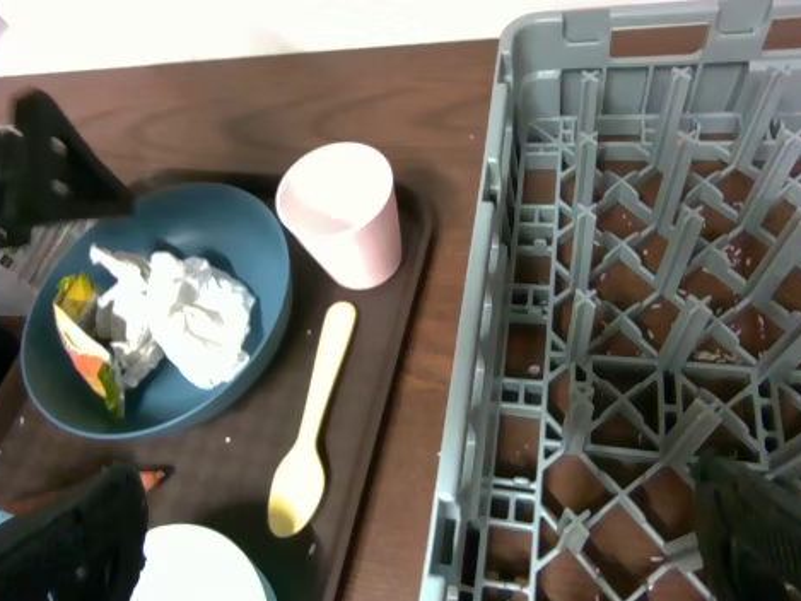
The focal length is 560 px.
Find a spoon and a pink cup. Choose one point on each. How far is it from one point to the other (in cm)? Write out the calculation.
Spoon: at (298, 487), depth ≈ 34.0 cm
Pink cup: at (335, 193), depth ≈ 37.8 cm
Difference across the image ≈ 18.9 cm
Depth difference = 37.8 - 34.0 = 3.8 cm
Total distance = √(difference across the image² + depth difference²) = √(18.9² + 3.8²) = 19.3 cm
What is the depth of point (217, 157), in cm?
51.8
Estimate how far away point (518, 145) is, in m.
0.412
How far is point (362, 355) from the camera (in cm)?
38.3
